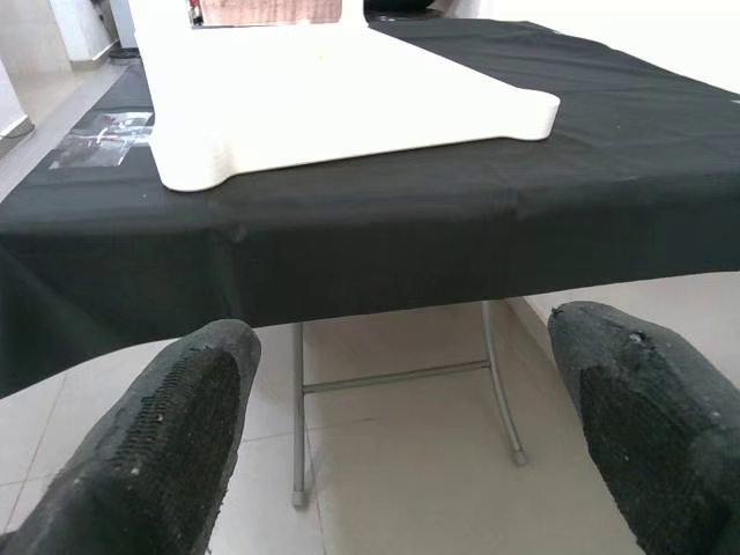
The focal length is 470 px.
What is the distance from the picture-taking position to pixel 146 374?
0.073 meters

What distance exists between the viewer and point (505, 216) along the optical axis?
1.154ft

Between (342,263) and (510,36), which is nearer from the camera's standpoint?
(342,263)

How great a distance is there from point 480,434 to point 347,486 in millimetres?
305

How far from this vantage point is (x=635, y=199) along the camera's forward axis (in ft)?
1.236

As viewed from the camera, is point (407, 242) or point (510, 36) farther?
point (510, 36)

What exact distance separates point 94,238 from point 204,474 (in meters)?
0.274

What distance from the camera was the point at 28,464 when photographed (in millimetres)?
963

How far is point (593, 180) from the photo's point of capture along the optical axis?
37.4cm

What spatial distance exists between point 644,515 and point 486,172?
328mm

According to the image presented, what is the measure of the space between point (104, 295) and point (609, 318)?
1.043 feet

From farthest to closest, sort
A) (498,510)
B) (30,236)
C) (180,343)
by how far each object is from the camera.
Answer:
(498,510)
(30,236)
(180,343)

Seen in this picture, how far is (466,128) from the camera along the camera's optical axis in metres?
0.417

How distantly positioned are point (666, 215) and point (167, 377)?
0.428 metres

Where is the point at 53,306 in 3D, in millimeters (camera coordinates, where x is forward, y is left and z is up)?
(309, 210, -18)

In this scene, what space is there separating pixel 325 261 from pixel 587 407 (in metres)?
0.259

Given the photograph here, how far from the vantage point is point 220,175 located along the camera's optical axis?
327 millimetres

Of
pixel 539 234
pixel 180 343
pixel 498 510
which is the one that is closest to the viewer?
pixel 180 343

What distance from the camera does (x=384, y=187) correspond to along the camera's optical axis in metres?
0.340

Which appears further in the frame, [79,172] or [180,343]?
[79,172]

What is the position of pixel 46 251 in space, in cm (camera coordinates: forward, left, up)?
(29.2, 20.4, 1.8)

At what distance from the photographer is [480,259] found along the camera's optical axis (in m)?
0.361

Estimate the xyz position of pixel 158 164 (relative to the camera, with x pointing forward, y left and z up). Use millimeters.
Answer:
(311, 141, 77)
